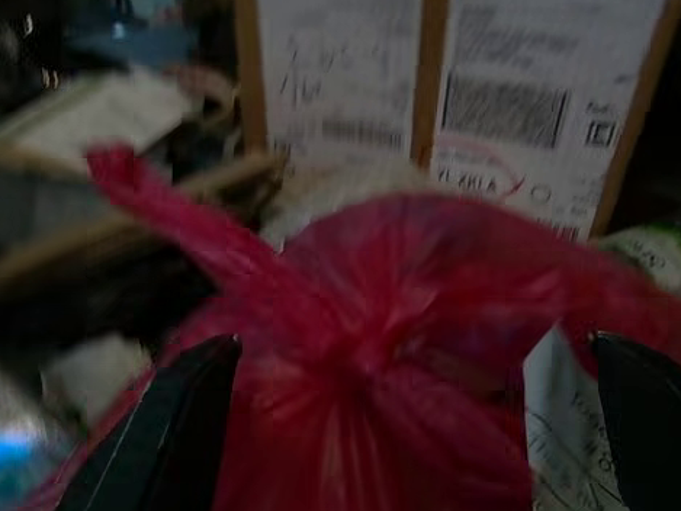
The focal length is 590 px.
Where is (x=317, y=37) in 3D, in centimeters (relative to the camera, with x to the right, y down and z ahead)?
(-1.3, -12.4, 33.7)

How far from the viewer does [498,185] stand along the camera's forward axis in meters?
0.323

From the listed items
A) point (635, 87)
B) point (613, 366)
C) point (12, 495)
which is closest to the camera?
point (613, 366)

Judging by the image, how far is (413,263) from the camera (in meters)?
0.119

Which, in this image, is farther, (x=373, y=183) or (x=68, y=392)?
(x=373, y=183)

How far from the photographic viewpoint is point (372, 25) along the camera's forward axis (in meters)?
0.320

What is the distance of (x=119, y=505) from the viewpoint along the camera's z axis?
0.067 metres

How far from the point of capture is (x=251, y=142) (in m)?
0.387

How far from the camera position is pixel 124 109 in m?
0.363

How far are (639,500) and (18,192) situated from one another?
1.016 ft

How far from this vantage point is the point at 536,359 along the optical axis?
103 mm

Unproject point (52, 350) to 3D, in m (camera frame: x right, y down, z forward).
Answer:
(-0.125, 0.042, 0.260)

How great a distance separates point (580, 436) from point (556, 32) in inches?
9.20

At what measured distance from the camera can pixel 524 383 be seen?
0.103 m

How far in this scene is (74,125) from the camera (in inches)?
13.69

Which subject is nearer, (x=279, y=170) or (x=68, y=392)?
(x=68, y=392)

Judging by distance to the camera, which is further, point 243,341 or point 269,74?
point 269,74

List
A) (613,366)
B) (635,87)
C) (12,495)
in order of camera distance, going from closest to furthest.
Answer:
(613,366) → (12,495) → (635,87)

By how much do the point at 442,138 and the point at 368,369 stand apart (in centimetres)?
24.1

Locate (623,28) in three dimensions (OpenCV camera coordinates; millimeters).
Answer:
(130, -104, 265)

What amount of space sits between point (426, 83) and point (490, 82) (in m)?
0.035

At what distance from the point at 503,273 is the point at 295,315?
0.043 m

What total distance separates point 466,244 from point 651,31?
0.671 ft
